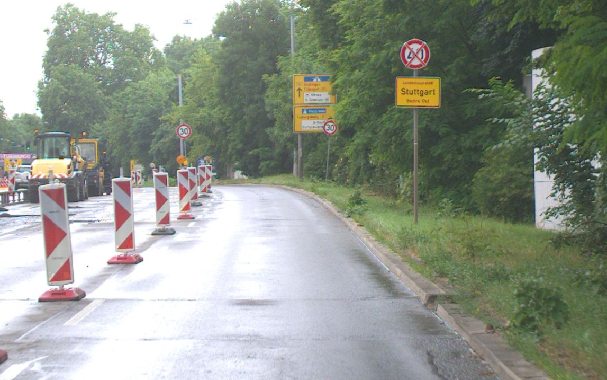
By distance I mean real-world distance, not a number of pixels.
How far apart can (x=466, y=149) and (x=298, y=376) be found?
34.6 m

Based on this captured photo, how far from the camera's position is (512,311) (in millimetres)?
16606

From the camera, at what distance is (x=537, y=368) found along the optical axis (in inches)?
495

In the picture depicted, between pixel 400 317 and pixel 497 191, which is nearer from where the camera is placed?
pixel 400 317

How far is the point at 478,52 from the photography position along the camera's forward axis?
51.1 meters

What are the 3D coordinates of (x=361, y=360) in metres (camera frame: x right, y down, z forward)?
(0.44, 1.29, 13.83)

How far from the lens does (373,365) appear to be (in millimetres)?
13435

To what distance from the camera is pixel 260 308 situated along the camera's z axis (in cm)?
1847

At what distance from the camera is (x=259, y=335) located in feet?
50.5

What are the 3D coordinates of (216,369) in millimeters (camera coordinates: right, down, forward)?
(-636, 1304, 13280)

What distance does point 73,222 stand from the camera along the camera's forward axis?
19.8 metres

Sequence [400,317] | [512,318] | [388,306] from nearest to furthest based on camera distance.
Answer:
[512,318]
[400,317]
[388,306]

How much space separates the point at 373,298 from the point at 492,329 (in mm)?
4376

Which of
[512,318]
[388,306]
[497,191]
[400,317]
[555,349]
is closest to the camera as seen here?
[555,349]

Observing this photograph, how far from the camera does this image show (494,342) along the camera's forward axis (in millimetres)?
14494

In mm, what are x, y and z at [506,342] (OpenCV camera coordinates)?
(1615, 1203, 14427)

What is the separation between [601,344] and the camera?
486 inches

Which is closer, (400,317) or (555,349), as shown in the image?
(555,349)

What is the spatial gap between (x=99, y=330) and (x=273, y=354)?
2.43 metres

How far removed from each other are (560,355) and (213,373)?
258cm

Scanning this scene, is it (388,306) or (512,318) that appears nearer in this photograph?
(512,318)

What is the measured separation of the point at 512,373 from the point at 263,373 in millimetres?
1769

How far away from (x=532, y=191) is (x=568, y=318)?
29.0 meters
